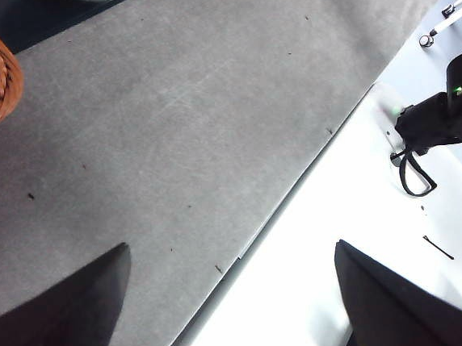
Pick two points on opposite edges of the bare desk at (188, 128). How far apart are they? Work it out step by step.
Real size ≈ 25.2 cm
Edge pixels: (63, 32), (280, 199)
Size in the image = √((280 - 63)² + (199 - 32)²) = 274 px
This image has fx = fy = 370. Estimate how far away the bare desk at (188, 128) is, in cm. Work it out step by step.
Distance from the camera = focal length × real size / size in the image = 370 × 25.2 / 274 = 34.0 cm
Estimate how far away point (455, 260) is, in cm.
47.3
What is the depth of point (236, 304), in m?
0.316
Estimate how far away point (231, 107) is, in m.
0.380
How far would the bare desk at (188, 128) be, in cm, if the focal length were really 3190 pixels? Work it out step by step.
Distance from the camera = focal length × real size / size in the image = 3190 × 25.2 / 274 = 293.4 cm
